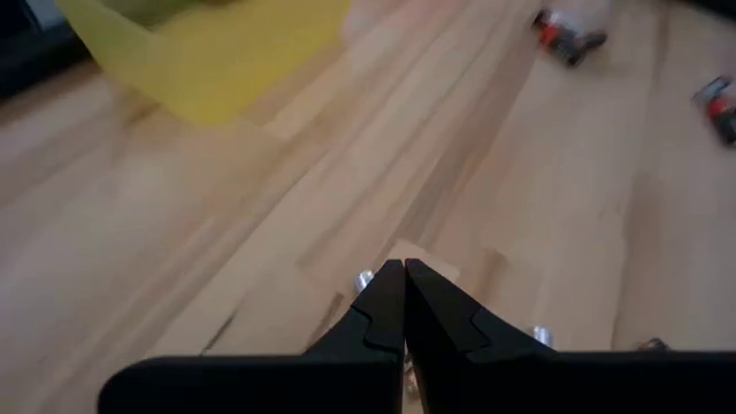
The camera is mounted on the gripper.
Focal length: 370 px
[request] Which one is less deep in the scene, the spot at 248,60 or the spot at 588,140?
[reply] The spot at 248,60.
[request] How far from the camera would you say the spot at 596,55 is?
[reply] 14.9 in.
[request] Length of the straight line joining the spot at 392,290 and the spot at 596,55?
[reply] 16.2 in.
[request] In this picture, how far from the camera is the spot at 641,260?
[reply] 9.7 in.
